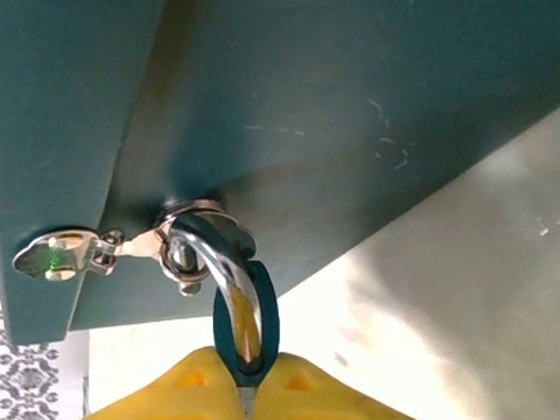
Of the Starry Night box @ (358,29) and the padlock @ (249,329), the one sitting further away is the padlock.
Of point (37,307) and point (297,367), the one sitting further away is point (37,307).
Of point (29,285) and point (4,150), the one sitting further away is point (29,285).
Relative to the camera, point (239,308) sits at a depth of 87 millimetres.
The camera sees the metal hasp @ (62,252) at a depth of 86 millimetres.
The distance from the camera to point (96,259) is 92 millimetres.
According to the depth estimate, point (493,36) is 61 millimetres from the camera.
